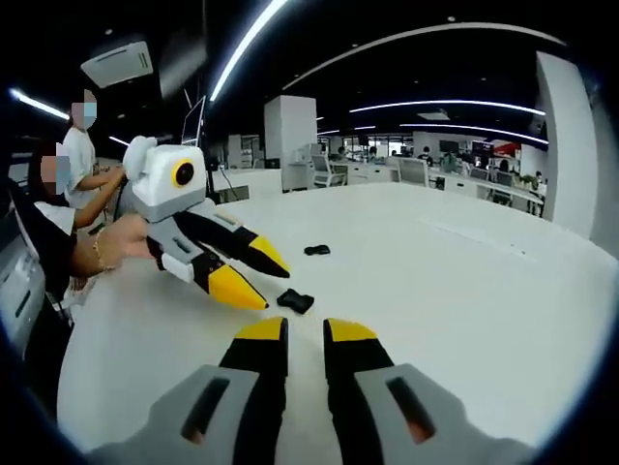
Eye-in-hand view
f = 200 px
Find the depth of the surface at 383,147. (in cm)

479.8 cm

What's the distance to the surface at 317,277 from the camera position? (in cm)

21.9 cm

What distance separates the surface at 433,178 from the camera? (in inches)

82.7 in

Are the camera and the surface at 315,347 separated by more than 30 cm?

nope

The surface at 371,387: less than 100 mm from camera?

yep

